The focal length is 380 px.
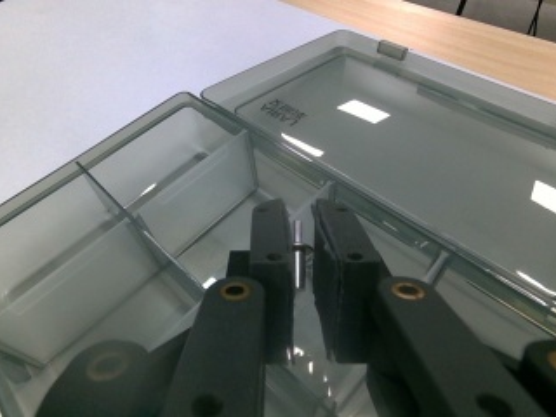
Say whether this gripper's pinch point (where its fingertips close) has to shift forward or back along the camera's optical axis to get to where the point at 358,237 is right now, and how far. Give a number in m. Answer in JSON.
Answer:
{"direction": "back", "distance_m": 0.029}

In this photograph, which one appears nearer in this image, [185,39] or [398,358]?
[398,358]

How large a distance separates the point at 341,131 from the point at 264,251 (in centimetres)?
15.5

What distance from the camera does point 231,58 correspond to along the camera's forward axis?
28.2 centimetres

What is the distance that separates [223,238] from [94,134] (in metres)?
0.125

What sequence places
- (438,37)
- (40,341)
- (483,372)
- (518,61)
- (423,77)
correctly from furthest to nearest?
(438,37), (518,61), (423,77), (40,341), (483,372)

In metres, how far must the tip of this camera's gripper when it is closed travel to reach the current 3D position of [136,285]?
0.094

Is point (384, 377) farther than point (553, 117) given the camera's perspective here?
No

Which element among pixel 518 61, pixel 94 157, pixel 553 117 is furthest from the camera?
pixel 518 61

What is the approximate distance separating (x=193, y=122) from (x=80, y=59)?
6.65 inches

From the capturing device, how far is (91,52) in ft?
0.994

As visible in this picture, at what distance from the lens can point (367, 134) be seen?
219 millimetres

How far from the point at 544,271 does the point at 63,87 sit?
0.319 meters

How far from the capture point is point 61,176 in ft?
0.545

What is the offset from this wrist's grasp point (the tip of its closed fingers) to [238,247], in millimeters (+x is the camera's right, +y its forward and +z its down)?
(-24, 69, 13)

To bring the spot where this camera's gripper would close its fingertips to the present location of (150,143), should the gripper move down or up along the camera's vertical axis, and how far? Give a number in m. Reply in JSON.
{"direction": "up", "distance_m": 0.039}

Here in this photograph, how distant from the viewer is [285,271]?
0.252ft

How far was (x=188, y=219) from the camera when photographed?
17.1 cm

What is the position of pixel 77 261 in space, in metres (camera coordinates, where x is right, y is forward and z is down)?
(-0.073, 0.135, 0.019)

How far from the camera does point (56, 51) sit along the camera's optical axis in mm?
310

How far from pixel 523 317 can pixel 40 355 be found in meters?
0.178

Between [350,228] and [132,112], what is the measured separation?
0.212 metres

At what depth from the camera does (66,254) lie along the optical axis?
0.608 feet

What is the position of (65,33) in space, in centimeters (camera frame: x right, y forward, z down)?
(-18.9, 32.7, -15.5)

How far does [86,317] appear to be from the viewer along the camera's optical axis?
6.09 inches

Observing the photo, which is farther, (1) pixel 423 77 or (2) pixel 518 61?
(2) pixel 518 61

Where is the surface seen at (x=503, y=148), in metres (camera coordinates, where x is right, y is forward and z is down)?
(0.121, 0.205, -0.032)
